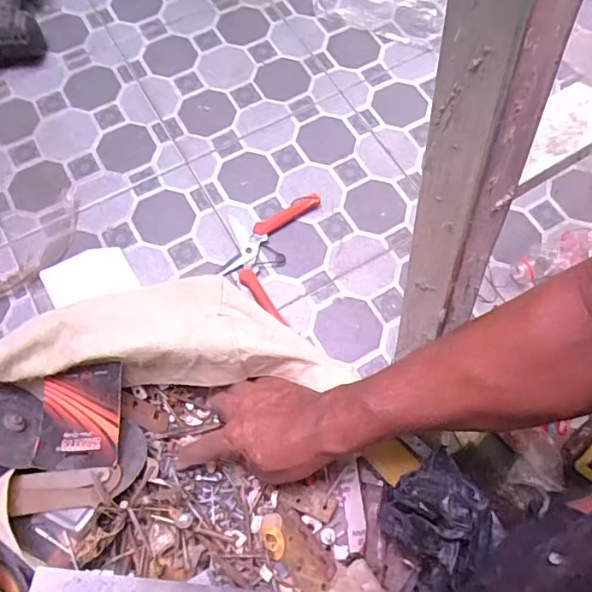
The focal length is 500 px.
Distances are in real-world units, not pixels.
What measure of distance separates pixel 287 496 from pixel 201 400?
0.14 meters

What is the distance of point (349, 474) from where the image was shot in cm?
50.6

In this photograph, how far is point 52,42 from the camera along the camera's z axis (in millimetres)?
749

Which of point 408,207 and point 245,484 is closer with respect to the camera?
point 245,484

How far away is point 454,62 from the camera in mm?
267

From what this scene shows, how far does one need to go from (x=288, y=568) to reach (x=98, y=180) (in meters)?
0.52

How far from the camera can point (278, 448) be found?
433 mm

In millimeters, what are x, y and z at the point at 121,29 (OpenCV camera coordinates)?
(-266, -406, 763)

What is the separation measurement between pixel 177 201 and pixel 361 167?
251 mm

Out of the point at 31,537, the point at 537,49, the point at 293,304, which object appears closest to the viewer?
the point at 537,49

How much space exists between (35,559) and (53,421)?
12.1 centimetres

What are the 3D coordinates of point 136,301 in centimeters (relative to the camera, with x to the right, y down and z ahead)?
(-16.3, 0.6, 51.3)

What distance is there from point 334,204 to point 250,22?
1.115ft

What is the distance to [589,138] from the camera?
1.123 feet

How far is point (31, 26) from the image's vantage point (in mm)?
708

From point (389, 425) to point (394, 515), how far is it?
120 mm

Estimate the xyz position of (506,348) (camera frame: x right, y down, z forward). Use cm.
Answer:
(14.9, 3.7, 35.4)

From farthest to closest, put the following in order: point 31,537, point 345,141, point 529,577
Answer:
point 345,141, point 31,537, point 529,577

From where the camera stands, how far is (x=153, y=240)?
641 mm

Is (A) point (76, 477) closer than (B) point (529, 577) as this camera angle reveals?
No

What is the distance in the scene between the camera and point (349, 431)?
16.13 inches

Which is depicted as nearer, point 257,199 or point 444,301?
point 444,301

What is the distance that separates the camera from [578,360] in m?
0.34
